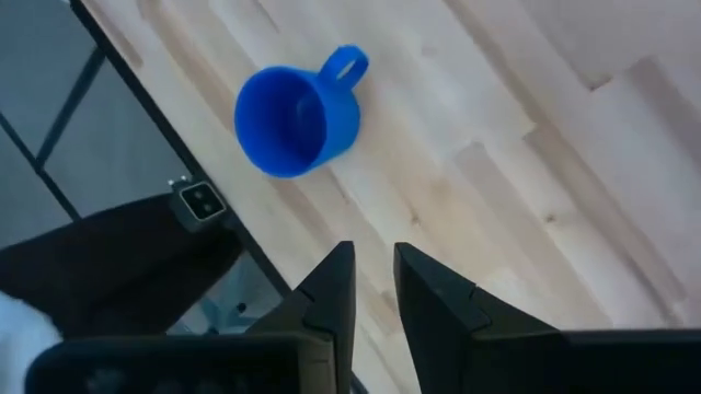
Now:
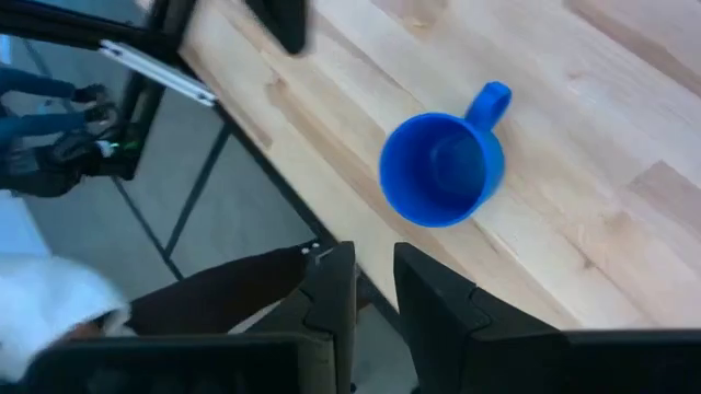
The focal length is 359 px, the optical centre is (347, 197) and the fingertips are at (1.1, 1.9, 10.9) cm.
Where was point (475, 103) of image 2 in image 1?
[327, 64]
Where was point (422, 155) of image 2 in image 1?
[278, 107]
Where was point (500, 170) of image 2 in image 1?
[354, 127]
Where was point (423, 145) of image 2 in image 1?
[278, 96]
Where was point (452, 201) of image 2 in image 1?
[305, 155]
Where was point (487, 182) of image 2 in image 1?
[326, 141]
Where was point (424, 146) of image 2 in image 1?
[280, 97]
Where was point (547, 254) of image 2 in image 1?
[385, 207]
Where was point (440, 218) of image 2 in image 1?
[291, 170]
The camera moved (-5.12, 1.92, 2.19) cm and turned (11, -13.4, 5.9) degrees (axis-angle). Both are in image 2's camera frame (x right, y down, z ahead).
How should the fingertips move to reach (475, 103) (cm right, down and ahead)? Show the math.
In image 1: (327, 64)
Lens distortion: small
With the camera's turn undone = (327, 64) rotated by (-11, 13.4, -5.9) degrees = (401, 136)
Disparity in x = 401 - 475 = -74 px
Pixels from centre = 401 - 347 = 54 px
Depth = (focal length * move right - pixels from centre * move ahead) / disparity = (359 * (-5.12) - 54 * 2.19) / (-74) = (-1838.08 - 118.26) / (-74) = -1956.34 / (-74) = 26.4 cm
Right of the camera = (x - centre x) * depth / focal length = (475 - 347) * 26.4 / 359 = 9.4 cm
Down from the camera = (y - centre y) * depth / focal length = (103 - 197) * 26.4 / 359 = -6.9 cm
From the fingertips = (right, down, depth) - fingertips = (9.4, -6.9, 26.4) - (1.1, 1.9, 10.9) = (8.3, -8.8, 15.5) cm
If I closed now, would that point be between the fingertips? no
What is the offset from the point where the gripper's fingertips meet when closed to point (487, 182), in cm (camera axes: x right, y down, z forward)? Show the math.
In image 1: (326, 141)
Lens distortion: small
With the camera's turn undone = (326, 141) rotated by (-11, 13.4, -5.9) degrees = (408, 208)
Disparity in x = 408 - 487 = -79 px
Pixels from centre = 408 - 347 = 61 px
Depth = (focal length * move right - pixels from centre * move ahead) / disparity = (359 * (-5.12) - 61 * 2.19) / (-79) = (-1838.08 - 133.59) / (-79) = -1971.67 / (-79) = 25.0 cm
Right of the camera = (x - centre x) * depth / focal length = (487 - 347) * 25.0 / 359 = 9.7 cm
Down from the camera = (y - centre y) * depth / focal length = (182 - 197) * 25.0 / 359 = -1.0 cm
From the fingertips = (right, down, depth) - fingertips = (9.7, -1.0, 25.0) - (1.1, 1.9, 10.9) = (8.6, -2.9, 14.1) cm
If I closed now, would that point be between the fingertips? no
